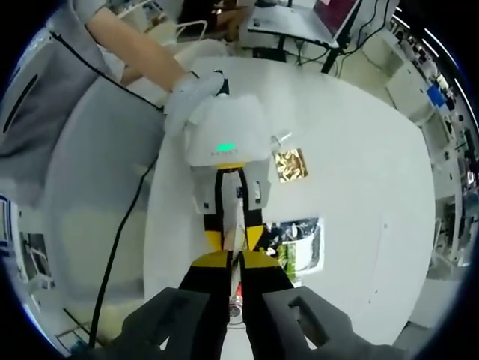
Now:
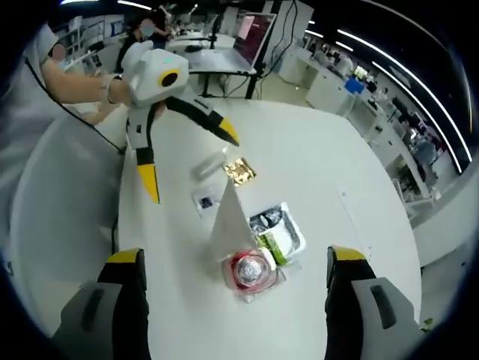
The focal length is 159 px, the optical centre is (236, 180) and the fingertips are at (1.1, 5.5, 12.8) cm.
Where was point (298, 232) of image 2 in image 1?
[321, 253]
